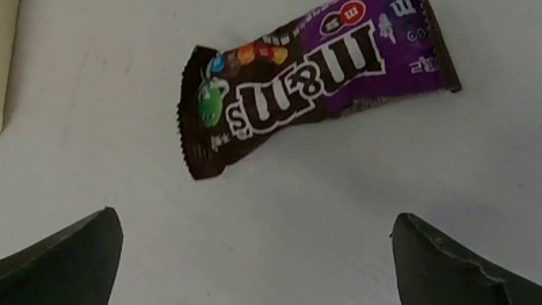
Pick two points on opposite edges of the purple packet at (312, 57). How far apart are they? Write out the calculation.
Real size: about 11.2 cm
Edge pixels: (181, 103), (434, 15)
Size in the image = sqrt((434 - 181)^2 + (103 - 15)^2) = 268 px
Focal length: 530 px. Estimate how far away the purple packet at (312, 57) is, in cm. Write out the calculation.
Depth = focal length * real size / size in the image = 530 * 11.2 / 268 = 22.1 cm
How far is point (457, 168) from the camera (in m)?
0.212
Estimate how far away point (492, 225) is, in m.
0.206
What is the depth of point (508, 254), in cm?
20.4
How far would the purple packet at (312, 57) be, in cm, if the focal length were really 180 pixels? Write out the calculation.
Depth = focal length * real size / size in the image = 180 * 11.2 / 268 = 7.5 cm
